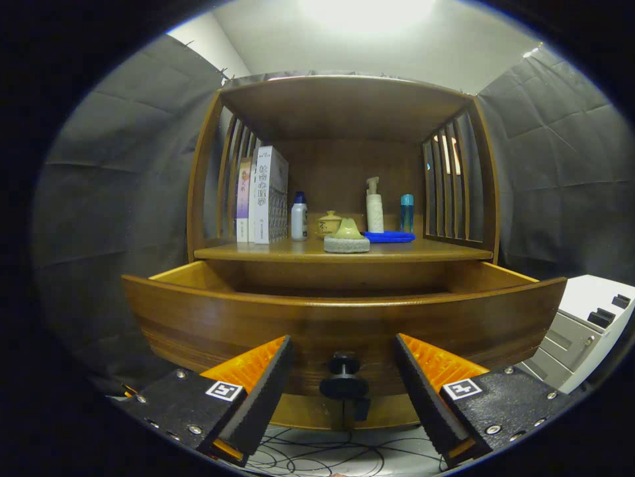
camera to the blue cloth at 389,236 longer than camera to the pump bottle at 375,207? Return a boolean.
False

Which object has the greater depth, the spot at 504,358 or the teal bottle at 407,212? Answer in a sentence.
In terms of distance to the camera, between the spot at 504,358 and the teal bottle at 407,212 the larger belongs to the teal bottle at 407,212.

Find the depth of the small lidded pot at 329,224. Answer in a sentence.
The depth of the small lidded pot at 329,224 is 54.8 centimetres.

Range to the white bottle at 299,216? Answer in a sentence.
The estimated depth of the white bottle at 299,216 from the camera is 53.8 centimetres.

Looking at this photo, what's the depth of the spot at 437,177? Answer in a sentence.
Measured from the camera, the spot at 437,177 is 52.4 centimetres away.

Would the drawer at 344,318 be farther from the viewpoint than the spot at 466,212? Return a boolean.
False

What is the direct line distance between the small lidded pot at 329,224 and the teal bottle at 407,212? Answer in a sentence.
Going straight from the small lidded pot at 329,224 to the teal bottle at 407,212 covers 22.0 centimetres.

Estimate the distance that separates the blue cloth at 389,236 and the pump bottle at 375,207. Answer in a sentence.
The distance from the blue cloth at 389,236 to the pump bottle at 375,207 is 11.9 centimetres.

